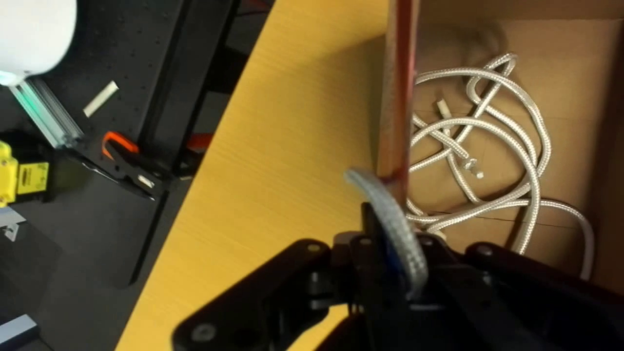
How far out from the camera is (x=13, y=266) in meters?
1.913

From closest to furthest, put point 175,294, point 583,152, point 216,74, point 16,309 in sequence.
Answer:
point 583,152 < point 216,74 < point 175,294 < point 16,309

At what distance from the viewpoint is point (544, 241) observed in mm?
301

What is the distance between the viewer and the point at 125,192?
0.428 m

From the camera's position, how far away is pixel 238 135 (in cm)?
36.9

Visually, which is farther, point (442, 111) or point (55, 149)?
point (55, 149)

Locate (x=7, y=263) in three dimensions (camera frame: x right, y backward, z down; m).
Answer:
(-1.648, -1.926, 0.458)

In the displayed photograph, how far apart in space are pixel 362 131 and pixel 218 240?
0.659 feet

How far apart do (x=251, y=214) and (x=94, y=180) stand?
21.6 centimetres

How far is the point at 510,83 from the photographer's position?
0.924 ft

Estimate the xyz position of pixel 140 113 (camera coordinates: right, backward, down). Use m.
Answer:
(-0.194, -0.400, -0.072)

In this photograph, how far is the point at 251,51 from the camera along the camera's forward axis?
35.9 centimetres

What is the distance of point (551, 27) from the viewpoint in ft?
0.895

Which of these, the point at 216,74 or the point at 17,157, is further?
the point at 17,157

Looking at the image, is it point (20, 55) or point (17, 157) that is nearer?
point (20, 55)

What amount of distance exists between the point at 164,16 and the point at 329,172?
0.778 ft

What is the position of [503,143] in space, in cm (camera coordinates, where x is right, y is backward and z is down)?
(15.8, -29.7, -2.9)

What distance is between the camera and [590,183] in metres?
0.283

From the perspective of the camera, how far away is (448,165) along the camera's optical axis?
31.4cm

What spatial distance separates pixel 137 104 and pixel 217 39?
0.396 ft

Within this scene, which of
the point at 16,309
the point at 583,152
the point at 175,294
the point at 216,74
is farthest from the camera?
the point at 16,309

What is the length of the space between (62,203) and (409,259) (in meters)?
0.508

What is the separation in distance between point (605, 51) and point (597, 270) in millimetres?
172
